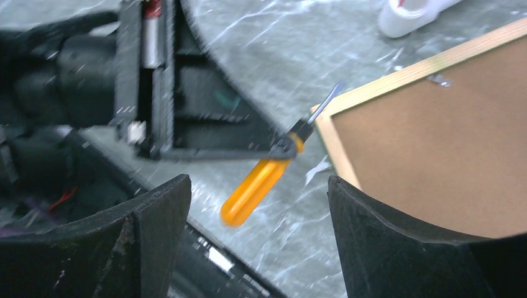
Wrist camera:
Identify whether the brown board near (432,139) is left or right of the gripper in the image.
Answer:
Right
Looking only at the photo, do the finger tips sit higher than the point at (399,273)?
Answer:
Yes
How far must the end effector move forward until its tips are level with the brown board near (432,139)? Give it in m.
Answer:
0.088 m
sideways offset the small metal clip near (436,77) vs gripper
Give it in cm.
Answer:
16.7 cm right
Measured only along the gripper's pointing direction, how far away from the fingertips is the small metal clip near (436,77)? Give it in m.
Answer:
0.136 m
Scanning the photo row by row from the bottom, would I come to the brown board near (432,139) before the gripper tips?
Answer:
No
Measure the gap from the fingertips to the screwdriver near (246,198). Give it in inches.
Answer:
0.5 in
